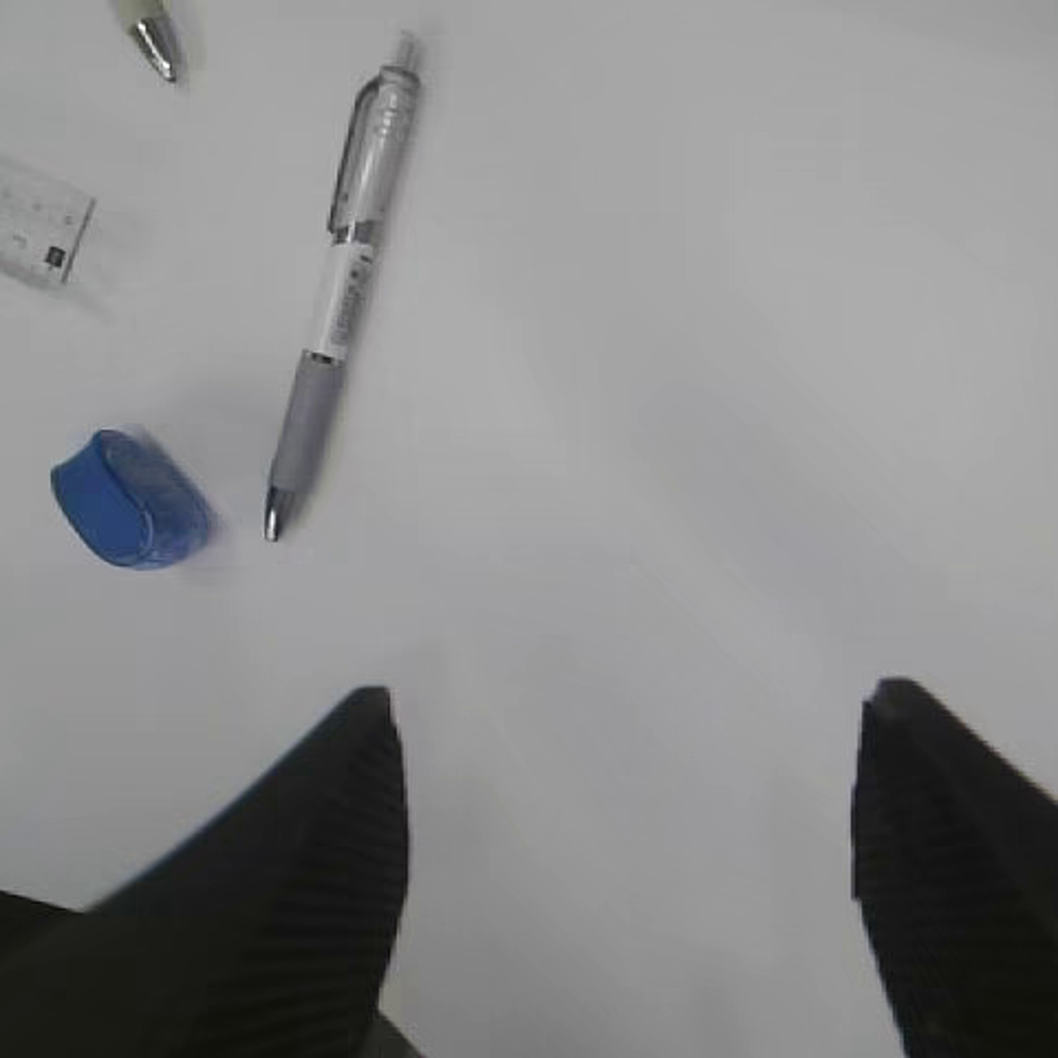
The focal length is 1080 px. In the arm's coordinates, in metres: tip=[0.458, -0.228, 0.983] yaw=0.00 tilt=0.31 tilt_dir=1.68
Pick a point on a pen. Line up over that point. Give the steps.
Pen: pixel (382, 111)
Spot straight below the gripper: (636, 493)
Error right in the image: about -0.071 m
Error up in the image: about 0.109 m
Image right, in the arm's axes = (cos(yaw), sin(yaw)) = (cos(0.00), sin(0.00)) = (1.000, 0.000)
Image up, in the arm's axes = (-sin(yaw), cos(yaw)) = (0.000, 1.000)
Move = error right * image right + error up * image up = -0.071 * (1.000, 0.000) + 0.109 * (0.000, 1.000) = (-0.071, 0.109) m
Target = tip + move = (0.458, -0.228) + (-0.071, 0.109) = (0.387, -0.119) m
Length of the move = sqrt((-0.071)^2 + 0.109^2) = 0.130 m
Lined up already (within 0.02 m)? 0.130 >= 0.02, so no
